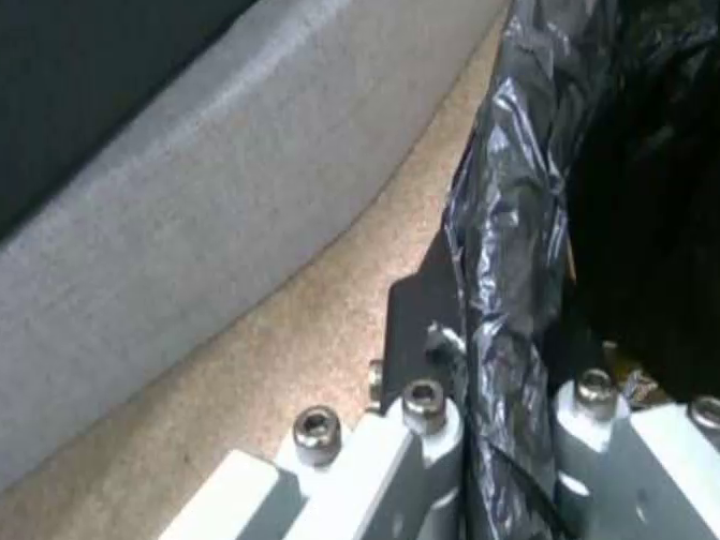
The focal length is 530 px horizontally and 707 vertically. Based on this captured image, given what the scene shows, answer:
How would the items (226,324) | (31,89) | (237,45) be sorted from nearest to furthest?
(31,89) < (237,45) < (226,324)

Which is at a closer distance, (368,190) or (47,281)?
(47,281)

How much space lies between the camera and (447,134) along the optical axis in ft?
1.746

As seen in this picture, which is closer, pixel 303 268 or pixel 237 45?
pixel 237 45

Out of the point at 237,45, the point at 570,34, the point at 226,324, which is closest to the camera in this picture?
the point at 570,34

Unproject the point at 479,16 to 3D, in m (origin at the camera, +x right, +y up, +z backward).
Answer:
(0.127, 0.202, -0.545)

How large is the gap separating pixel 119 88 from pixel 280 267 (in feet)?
0.606

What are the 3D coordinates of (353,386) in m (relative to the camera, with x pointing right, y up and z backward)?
(-0.004, -0.073, -0.434)

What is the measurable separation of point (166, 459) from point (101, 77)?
0.207 meters

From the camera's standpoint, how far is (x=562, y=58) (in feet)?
0.379

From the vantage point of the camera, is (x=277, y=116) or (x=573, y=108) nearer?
(x=573, y=108)

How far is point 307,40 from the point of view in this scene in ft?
1.219

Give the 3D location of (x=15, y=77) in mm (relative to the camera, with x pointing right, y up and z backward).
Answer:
(-172, 73, -276)

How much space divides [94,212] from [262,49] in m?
0.130

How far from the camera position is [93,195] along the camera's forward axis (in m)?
0.321

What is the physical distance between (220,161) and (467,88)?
29.7 centimetres

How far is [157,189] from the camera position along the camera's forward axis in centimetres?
34.3

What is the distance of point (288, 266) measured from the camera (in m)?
0.476

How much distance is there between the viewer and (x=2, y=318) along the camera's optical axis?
32.1cm

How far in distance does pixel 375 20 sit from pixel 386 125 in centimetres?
8.5

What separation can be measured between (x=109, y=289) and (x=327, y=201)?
0.605 feet

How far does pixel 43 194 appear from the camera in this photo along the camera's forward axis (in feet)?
1.013

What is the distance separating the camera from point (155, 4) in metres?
0.313
